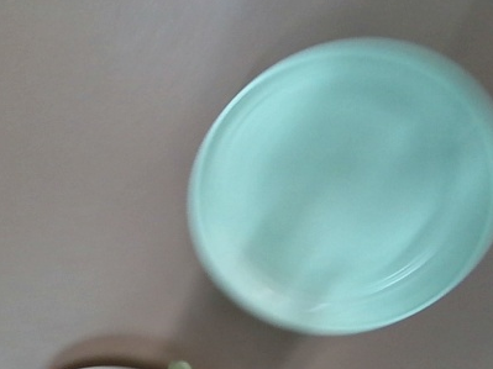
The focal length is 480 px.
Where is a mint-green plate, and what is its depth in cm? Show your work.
Position in the image: (349, 195)
Edge pixels: (236, 300), (464, 72)
Span in the image = √((464 − 236)² + (300 − 72)²) = 322 px
Real span ≈ 21.1 cm
Depth = focal length × real span ÷ span in the image = 480 × 21.1 ÷ 322 = 31.5 cm
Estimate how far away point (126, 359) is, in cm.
42.0
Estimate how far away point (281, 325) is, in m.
0.388
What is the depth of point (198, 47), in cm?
30.2
